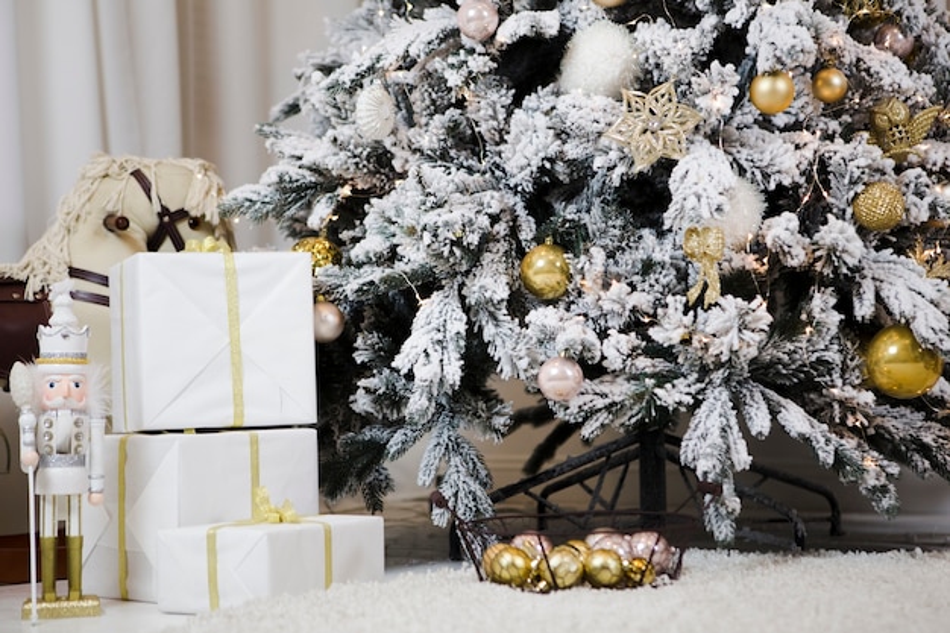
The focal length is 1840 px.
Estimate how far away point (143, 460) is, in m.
2.602
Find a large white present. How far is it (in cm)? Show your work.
Location: (185, 495)
Edges: (85, 544), (316, 431)
Size in pixels = √((316 − 85)² + (544 − 431)²) = 257 px
Actual size ≈ 36.5 cm
Depth = focal length × actual size / size in pixels = 1840 × 36.5 / 257 = 261.3 cm
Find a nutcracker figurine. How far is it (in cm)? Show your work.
Location: (59, 451)
Edges: (59, 284), (59, 615)
Size in pixels = 615 − 284 = 331 px
Actual size ≈ 45.4 cm
Depth = focal length × actual size / size in pixels = 1840 × 45.4 / 331 = 252.4 cm
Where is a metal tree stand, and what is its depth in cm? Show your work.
Location: (654, 491)
Edges: (490, 494), (839, 509)
Size in pixels = √((839 − 490)² + (509 − 494)²) = 349 px
Actual size ≈ 54.6 cm
Depth = focal length × actual size / size in pixels = 1840 × 54.6 / 349 = 287.9 cm
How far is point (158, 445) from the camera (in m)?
2.581
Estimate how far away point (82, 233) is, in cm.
298.4
